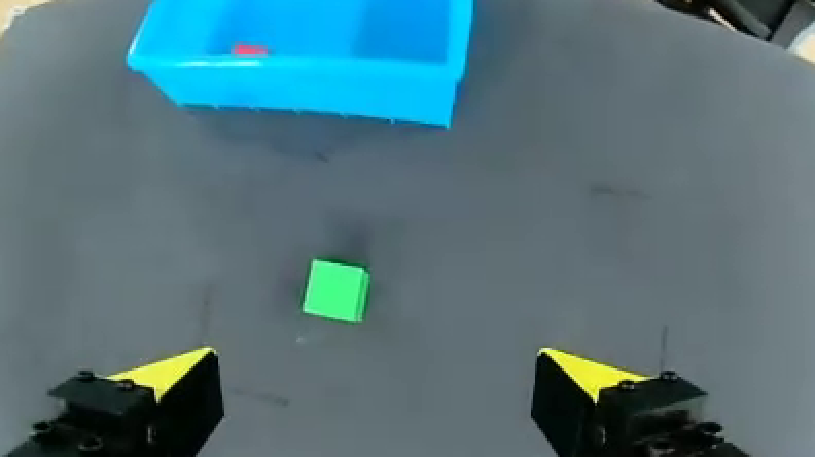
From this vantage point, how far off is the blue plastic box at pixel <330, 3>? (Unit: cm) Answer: It's 33 cm away.
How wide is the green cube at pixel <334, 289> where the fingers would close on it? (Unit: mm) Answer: 34 mm or so.
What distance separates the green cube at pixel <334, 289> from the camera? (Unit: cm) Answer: The camera is 23 cm from the green cube at pixel <334, 289>.
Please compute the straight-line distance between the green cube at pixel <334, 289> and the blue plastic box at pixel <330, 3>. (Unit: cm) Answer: Estimated: 23 cm.
